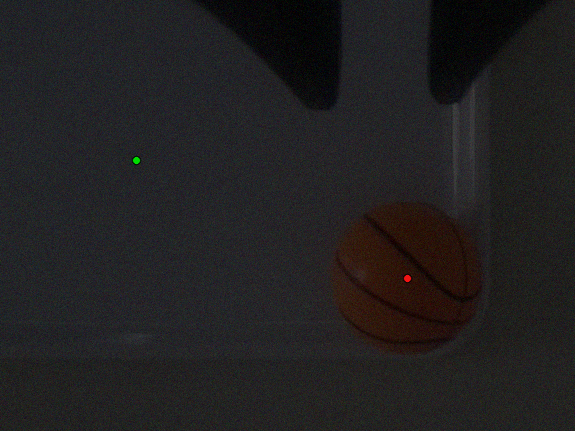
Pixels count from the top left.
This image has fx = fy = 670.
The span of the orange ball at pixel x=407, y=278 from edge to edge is 5.8 centimeters.
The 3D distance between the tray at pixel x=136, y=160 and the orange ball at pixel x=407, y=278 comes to 14.2 centimeters.
